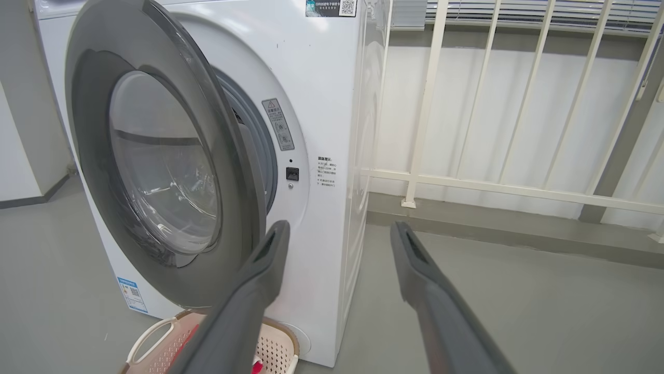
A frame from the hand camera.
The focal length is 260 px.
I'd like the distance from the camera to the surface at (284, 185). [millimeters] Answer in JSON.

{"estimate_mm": 443}

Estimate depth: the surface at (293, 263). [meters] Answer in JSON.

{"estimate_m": 0.470}

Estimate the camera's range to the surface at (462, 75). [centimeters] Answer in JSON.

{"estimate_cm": 111.3}

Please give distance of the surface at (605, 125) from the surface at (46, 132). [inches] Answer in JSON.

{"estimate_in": 110.5}

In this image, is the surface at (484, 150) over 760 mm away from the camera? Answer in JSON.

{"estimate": true}

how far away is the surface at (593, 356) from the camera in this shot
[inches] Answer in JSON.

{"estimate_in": 23.2}

